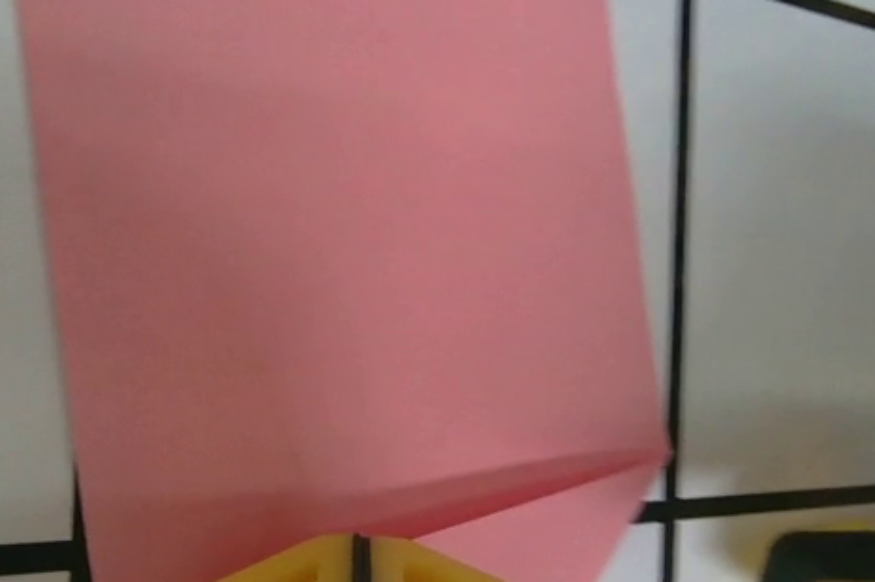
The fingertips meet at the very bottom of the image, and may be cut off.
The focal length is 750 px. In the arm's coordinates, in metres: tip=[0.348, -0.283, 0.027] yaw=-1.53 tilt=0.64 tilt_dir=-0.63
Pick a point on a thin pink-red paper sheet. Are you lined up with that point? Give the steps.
Thin pink-red paper sheet: pixel (323, 98)
Going straight down, the gripper lands at: (316, 543)
Error right in the picture ≈ 0.001 m
Error up in the picture ≈ 0.065 m
Picture right, in the arm's axes = (cos(yaw), sin(yaw)) = (cos(-1.53), sin(-1.53)) = (0.041, -0.999)
Picture up, in the arm's axes = (-sin(yaw), cos(yaw)) = (0.999, 0.041)
Move = error right × picture right + error up × picture up = 0.001 × (0.041, -0.999) + 0.065 × (0.999, 0.041) = (0.065, 0.002) m
Target = tip + move = (0.348, -0.283) + (0.065, 0.002) = (0.413, -0.281) m
Distance to move = √(0.065² + 0.002²) = 0.065 m
Lined up (within 0.02 m)? 0.065 ≥ 0.02, so no
